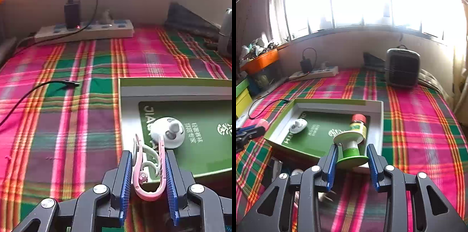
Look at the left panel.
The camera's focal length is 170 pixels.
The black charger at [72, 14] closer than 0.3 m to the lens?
No

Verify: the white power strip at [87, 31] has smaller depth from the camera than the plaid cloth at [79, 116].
No

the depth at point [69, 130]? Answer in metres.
Point [69, 130] appears at a camera distance of 0.221 m.

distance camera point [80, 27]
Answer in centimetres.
Point [80, 27] sits 39.8 cm from the camera.

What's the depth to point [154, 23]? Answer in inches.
Measured from the camera, point [154, 23] is 18.9 in away.

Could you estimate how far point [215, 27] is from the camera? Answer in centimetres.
Looking through the camera, point [215, 27] is about 40.9 cm away.

